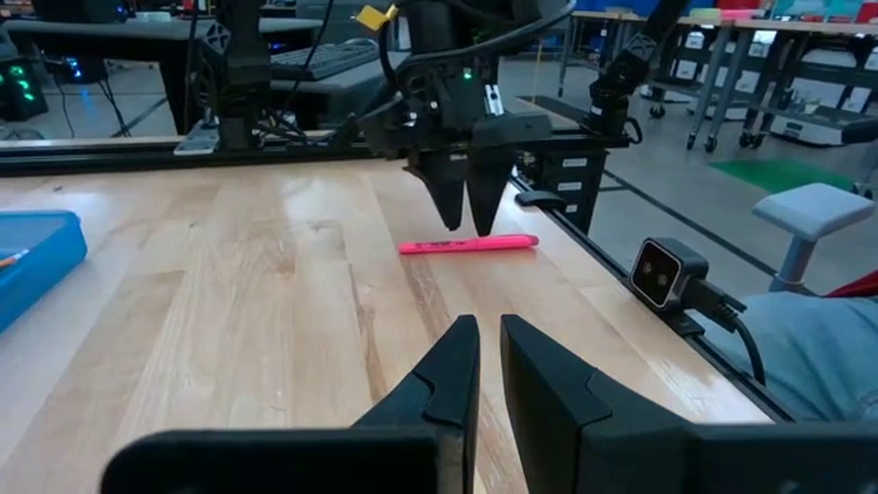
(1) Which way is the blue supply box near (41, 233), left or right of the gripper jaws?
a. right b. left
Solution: b
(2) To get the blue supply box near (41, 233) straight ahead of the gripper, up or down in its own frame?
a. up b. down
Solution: b
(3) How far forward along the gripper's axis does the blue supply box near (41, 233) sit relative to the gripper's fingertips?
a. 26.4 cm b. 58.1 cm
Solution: a
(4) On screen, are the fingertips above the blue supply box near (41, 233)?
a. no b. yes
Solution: a
